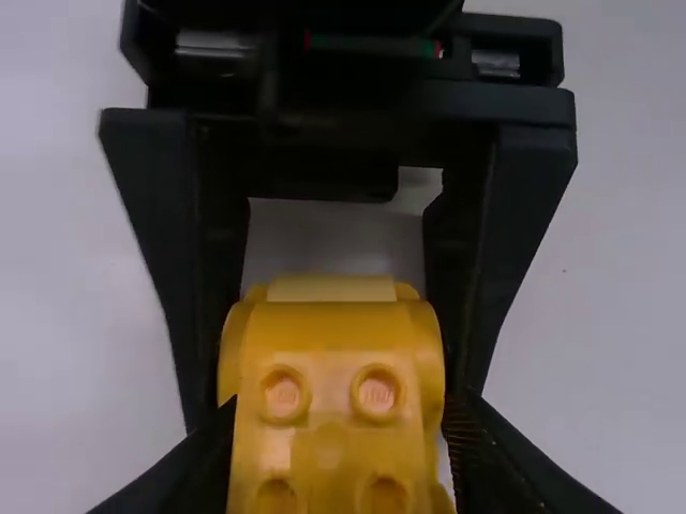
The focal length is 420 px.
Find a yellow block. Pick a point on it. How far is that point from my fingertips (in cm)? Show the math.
Where the fingertips would meet: at (354, 412), depth ~ 9.5 cm
Yellow block: at (332, 359), depth ~ 8.1 cm
Ahead = object depth - fingertip depth = 8.1 - 9.5 = -1.4 cm
Right of the fingertips ~ -0.4 cm
Down from the fingertips ~ -1.5 cm
Distance = sqrt(ahead**2 + right**2 + down**2) = sqrt((-1.4)**2 + (-0.4)**2 + (-1.5)**2) = 2.1 cm
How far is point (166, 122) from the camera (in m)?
0.087
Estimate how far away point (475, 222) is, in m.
0.098
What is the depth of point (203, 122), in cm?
9.4
